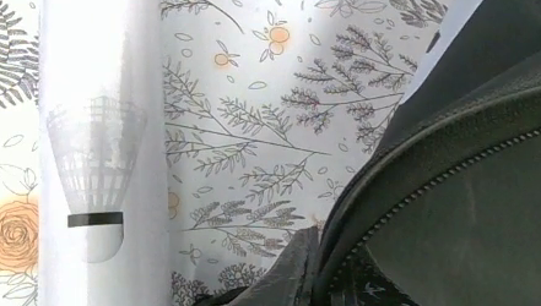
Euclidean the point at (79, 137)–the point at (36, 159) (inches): 3.0
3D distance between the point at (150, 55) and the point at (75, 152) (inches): 2.7
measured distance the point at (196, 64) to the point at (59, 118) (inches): 4.0
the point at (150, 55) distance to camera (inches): 12.0
